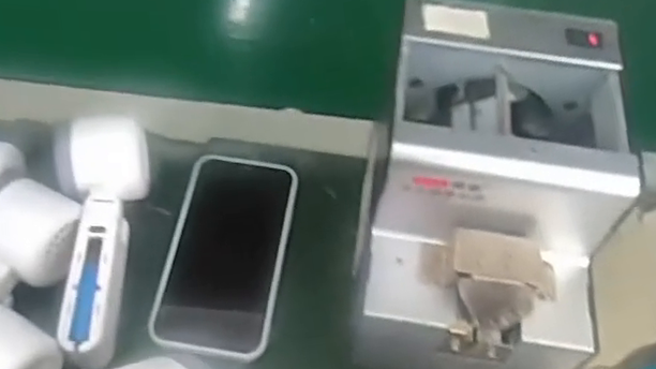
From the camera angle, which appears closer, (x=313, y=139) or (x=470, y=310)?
(x=470, y=310)

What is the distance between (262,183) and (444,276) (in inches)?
6.39

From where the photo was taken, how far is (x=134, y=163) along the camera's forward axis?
44.2 cm

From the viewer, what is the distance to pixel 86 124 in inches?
17.00

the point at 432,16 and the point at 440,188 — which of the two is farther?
the point at 432,16

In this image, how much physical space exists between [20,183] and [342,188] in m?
0.22

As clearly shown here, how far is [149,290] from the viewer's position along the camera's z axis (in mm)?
426

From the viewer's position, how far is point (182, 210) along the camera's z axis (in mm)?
461

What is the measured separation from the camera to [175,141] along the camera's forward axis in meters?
0.50

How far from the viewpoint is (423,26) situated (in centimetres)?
38.3

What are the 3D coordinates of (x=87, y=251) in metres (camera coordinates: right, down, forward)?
(-0.145, 0.040, 0.402)

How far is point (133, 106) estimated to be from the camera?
1.620 ft

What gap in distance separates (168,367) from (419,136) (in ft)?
0.58

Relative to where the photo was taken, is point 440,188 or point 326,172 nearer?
point 440,188

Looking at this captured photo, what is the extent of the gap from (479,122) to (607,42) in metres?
0.08

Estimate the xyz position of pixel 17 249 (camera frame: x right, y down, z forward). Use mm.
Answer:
(-186, 39, 398)

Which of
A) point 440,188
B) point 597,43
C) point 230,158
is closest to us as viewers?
point 440,188

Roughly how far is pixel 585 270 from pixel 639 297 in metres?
0.14

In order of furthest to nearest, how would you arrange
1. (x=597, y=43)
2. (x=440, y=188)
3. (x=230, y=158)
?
(x=230, y=158), (x=597, y=43), (x=440, y=188)

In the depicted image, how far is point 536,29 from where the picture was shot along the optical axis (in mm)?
387

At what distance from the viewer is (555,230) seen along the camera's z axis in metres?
0.38

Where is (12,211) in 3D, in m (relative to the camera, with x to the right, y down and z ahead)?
(-0.192, 0.017, 0.405)

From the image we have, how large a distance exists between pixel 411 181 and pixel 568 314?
11.3 cm
